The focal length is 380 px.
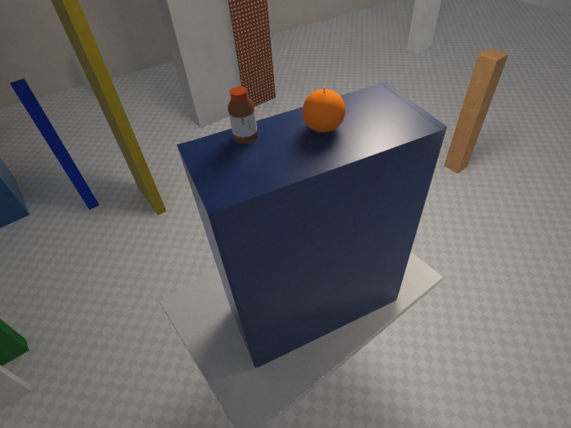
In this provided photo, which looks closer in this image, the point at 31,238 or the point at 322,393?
the point at 322,393

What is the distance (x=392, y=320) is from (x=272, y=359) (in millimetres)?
368

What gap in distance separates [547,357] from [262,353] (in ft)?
4.63

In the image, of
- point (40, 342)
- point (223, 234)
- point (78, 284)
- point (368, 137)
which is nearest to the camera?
point (223, 234)

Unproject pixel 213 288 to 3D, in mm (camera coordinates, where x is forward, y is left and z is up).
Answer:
(1245, 232, -238)

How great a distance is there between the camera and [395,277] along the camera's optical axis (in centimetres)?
106.0

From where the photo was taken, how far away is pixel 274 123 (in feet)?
2.50

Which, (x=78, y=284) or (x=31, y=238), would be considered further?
(x=31, y=238)

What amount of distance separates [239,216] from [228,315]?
0.63 meters

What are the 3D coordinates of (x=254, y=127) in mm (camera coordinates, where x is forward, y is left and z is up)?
(708, 57, 160)

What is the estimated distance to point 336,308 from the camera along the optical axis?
3.382 feet

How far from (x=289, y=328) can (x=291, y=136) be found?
1.666 feet

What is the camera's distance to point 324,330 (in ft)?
3.58

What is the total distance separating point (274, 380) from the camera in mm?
1035

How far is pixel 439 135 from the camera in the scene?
721 mm

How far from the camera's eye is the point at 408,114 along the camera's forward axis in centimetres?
75.7

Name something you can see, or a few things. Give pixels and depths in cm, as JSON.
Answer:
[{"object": "bottle", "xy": [242, 116], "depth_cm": 67.9}]

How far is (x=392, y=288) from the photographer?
3.614ft
